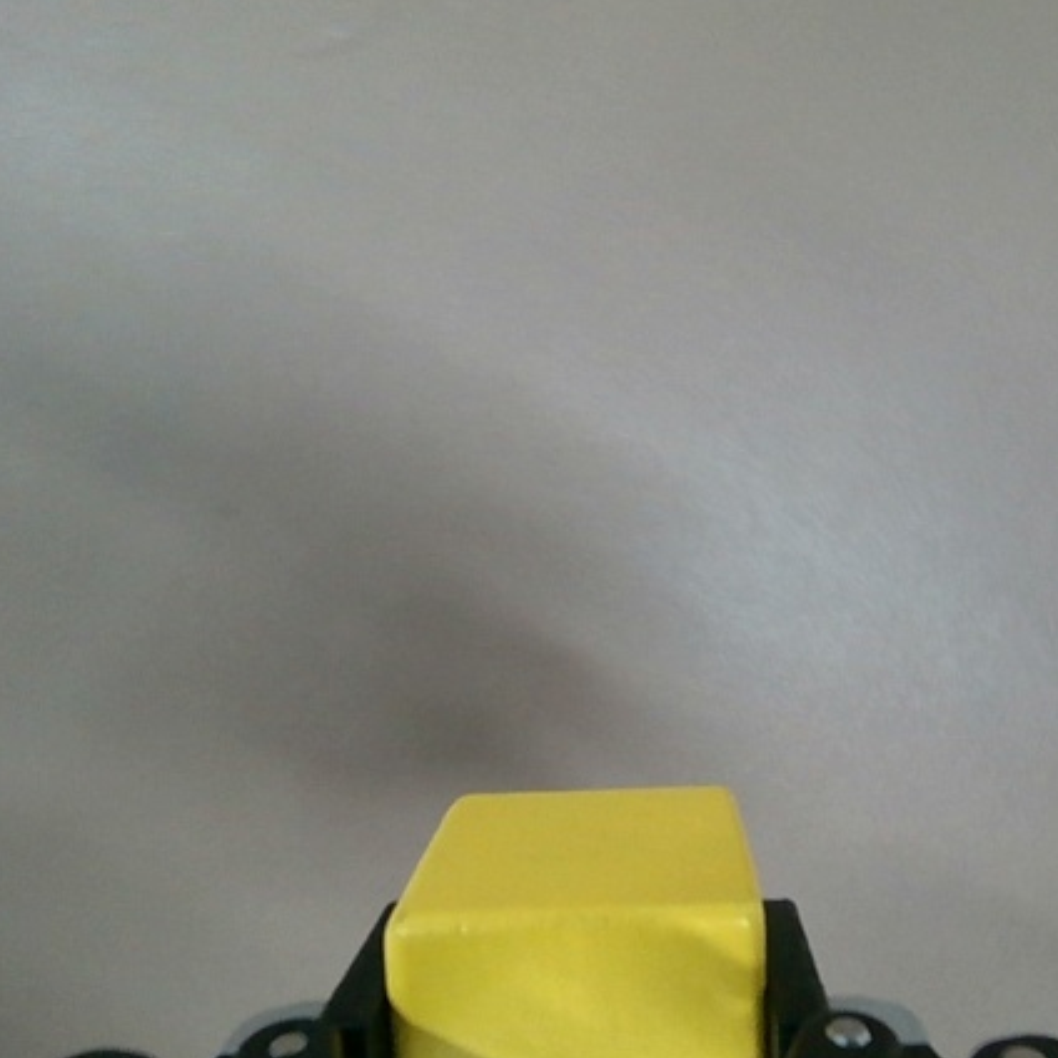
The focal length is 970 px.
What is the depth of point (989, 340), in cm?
28.5
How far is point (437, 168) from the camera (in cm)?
27.5
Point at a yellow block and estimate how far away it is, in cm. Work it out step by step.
Pixel: (575, 941)
Opposite edges: (388, 989), (762, 989)
Apparent size = 762 - 388 = 374 px
Real size ≈ 4.8 cm
Depth = focal length * real size / apparent size = 970 * 4.8 / 374 = 12.4 cm
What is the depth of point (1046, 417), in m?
0.288
